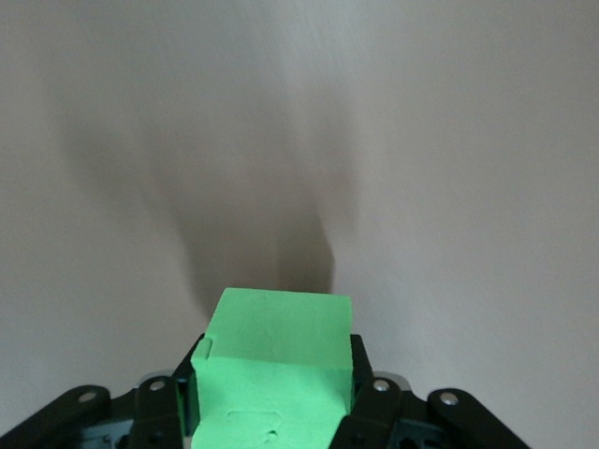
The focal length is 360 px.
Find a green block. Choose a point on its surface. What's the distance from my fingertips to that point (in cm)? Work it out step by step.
Where the fingertips would meet: at (279, 365), depth ≈ 16.4 cm
Green block: at (271, 360), depth ≈ 12.8 cm
Forward = object depth − fingertip depth = 12.8 − 16.4 = -3.6 cm
Right of the fingertips ≈ 0.0 cm
Down from the fingertips ≈ -1.6 cm
Straight-line distance = √(forward² + right² + down²) = √((-3.6)² + 0.0² + (-1.6)²) = 3.9 cm
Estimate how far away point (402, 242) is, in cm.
19.4
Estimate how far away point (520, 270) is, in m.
0.20
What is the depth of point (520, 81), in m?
0.17
